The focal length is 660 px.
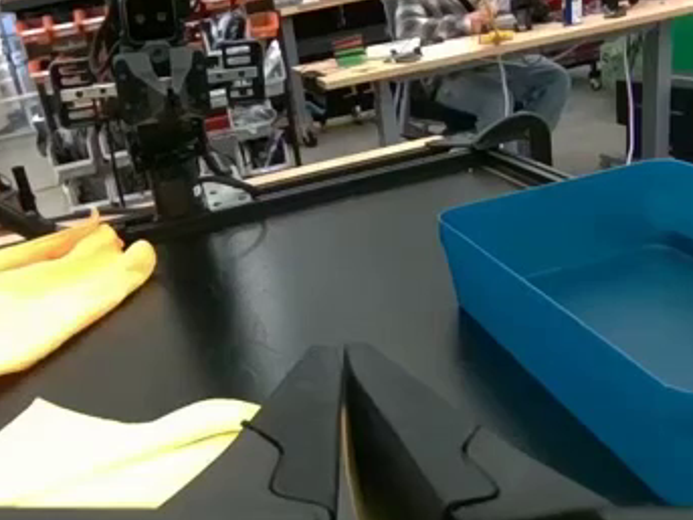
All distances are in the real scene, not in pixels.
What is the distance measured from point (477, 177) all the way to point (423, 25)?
208.6 cm

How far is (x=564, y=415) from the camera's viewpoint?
36.4 centimetres

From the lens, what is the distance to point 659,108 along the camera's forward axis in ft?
8.948

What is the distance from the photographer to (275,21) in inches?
85.50

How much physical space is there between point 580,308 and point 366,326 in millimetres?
145

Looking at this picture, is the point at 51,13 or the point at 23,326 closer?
the point at 23,326

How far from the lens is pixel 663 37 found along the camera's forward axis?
103.55 inches

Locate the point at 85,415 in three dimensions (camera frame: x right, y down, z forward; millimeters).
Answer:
(-172, 102, 414)

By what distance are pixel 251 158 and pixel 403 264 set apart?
1862mm

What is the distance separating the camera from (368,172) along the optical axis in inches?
30.53

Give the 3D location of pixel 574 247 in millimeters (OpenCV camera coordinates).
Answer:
(168, -9, 509)

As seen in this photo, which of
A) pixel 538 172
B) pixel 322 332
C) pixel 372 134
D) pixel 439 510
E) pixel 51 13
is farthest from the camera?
pixel 372 134

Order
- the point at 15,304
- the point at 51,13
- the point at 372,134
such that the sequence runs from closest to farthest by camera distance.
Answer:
the point at 15,304, the point at 51,13, the point at 372,134

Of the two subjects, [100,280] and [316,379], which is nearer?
[316,379]

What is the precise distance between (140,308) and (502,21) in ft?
7.499

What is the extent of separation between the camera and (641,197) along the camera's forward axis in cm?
51.2

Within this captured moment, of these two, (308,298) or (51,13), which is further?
(51,13)

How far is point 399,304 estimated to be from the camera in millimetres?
507

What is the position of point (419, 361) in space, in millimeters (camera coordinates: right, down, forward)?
(46, 66, 434)

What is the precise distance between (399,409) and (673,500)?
0.864 ft

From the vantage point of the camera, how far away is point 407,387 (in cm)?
8.7

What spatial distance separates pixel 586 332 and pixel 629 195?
0.778ft

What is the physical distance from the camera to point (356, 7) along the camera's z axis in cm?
368.6
